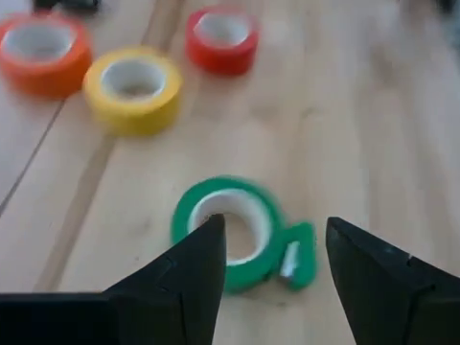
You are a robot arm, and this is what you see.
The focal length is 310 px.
Planning a pinch grasp on the roll at <132, 78>: how wide is it? Give it in cm.
Answer:
5.8 centimetres
For this image, determine the depth of the roll at <132, 78>. Give it in cm.
Answer:
21.8 centimetres
